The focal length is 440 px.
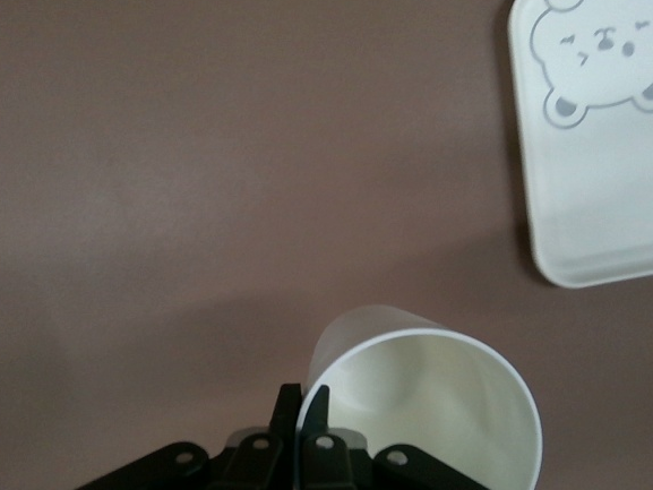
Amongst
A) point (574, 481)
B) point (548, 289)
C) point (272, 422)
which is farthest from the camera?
point (574, 481)

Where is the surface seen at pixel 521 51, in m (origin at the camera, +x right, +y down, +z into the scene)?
(0.136, -0.135, 0.307)

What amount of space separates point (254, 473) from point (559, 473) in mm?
360

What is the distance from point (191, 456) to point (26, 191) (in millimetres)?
310

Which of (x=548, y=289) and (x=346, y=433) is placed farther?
(x=548, y=289)

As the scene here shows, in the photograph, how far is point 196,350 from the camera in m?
0.35

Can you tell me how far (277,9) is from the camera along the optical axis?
0.31 metres

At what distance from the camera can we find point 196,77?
1.043 feet

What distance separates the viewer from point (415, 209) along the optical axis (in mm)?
328

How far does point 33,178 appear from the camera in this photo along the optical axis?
33.1 centimetres

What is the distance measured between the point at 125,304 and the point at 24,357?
9.7cm

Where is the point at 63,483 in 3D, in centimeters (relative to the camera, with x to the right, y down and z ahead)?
(-22.5, 20.5, 36.8)

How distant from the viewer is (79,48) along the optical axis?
317 mm

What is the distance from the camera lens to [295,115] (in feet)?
1.05

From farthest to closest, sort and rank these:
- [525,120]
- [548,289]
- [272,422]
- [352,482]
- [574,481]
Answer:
1. [574,481]
2. [548,289]
3. [525,120]
4. [272,422]
5. [352,482]

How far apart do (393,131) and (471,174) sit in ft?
0.21

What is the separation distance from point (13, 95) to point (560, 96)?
1.296 ft

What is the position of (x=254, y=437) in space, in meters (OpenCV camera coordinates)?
(-0.020, 0.053, 0.119)

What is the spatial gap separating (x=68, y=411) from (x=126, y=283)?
4.86 inches

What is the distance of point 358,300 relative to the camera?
0.34m

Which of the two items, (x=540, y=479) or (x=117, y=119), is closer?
(x=117, y=119)

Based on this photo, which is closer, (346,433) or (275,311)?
(346,433)

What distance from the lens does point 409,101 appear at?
12.47 inches
